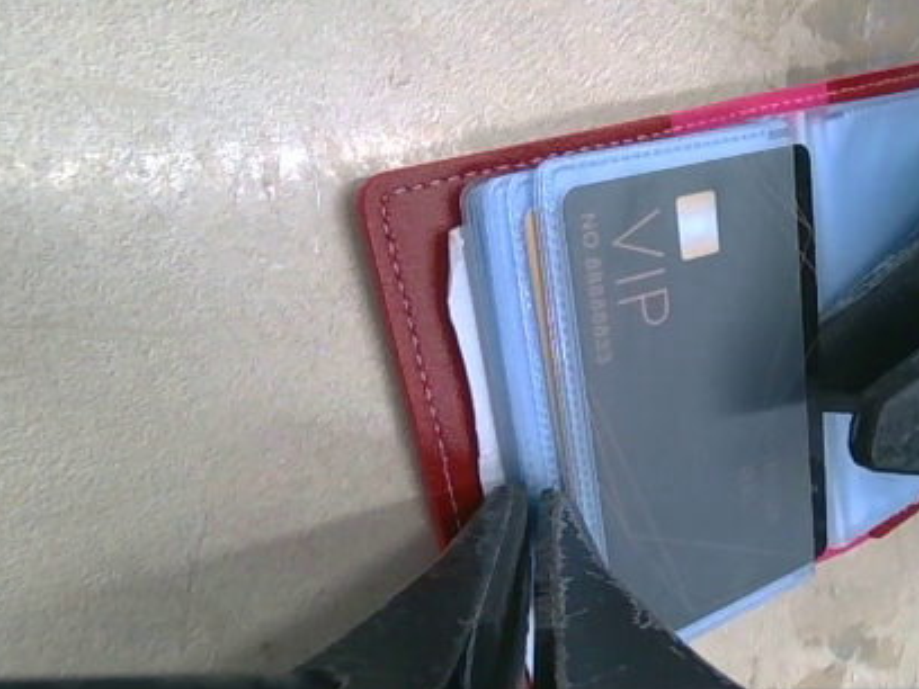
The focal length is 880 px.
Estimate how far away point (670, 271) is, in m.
0.152
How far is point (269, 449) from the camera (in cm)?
13.0
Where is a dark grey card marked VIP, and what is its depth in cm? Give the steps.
Pixel: (688, 255)
Endpoints: (683, 166), (729, 605)
Size in pixels = sqrt((729 - 683)**2 + (605 - 166)**2) = 441 px
True size ~ 8.4 cm
Distance from the camera = focal length * true size / size in pixels = 880 * 8.4 / 441 = 16.8 cm
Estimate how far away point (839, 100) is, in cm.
19.1
